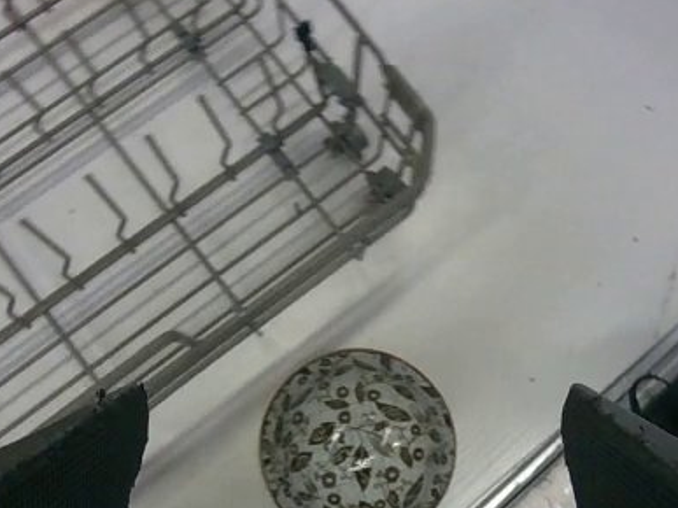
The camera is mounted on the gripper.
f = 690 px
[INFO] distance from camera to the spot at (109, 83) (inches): 21.4
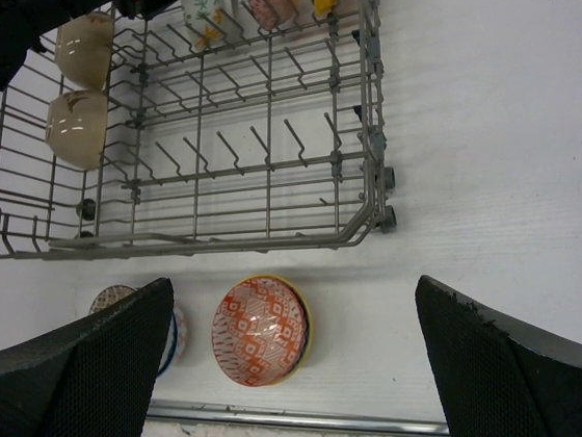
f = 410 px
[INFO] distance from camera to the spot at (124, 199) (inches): 24.5
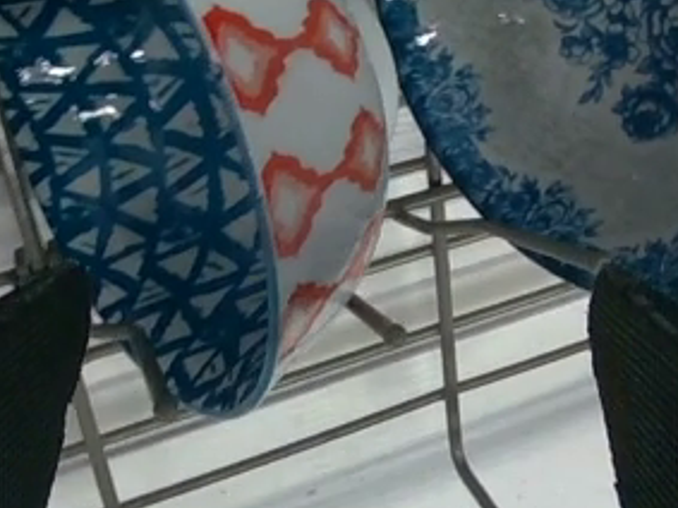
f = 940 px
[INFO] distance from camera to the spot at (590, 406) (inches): 14.0
